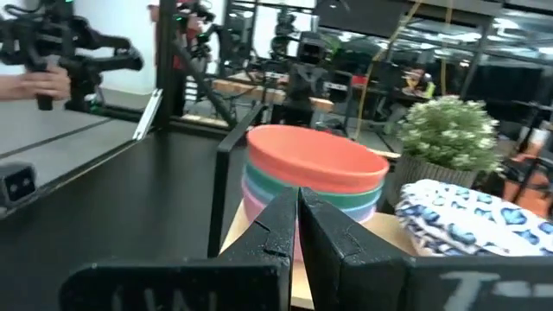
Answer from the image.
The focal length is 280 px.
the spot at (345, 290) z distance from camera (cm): 6
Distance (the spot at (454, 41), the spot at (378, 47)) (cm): 116
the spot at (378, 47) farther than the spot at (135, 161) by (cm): 365
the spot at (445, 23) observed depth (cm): 413
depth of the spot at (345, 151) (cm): 35
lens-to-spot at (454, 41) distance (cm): 420
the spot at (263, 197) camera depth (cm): 25
